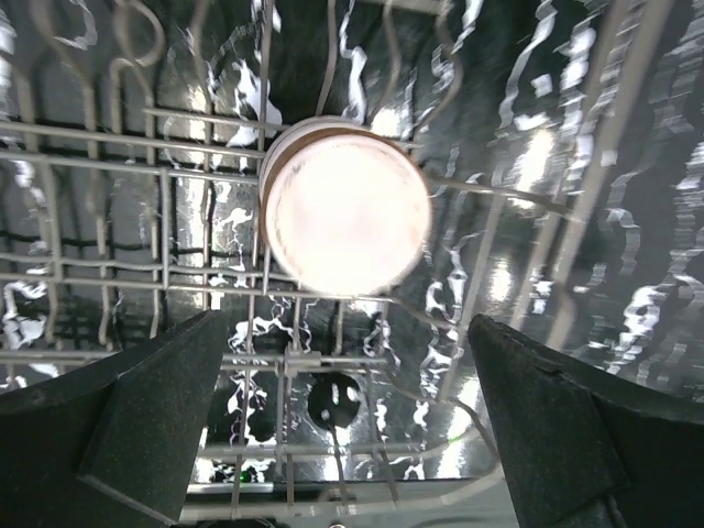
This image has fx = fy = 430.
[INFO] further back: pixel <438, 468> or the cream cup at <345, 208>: pixel <438, 468>
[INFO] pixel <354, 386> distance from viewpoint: 290 mm
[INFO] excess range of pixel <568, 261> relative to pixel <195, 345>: 181 mm
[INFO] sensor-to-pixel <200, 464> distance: 336 mm
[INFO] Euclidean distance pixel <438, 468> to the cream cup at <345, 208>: 299 mm
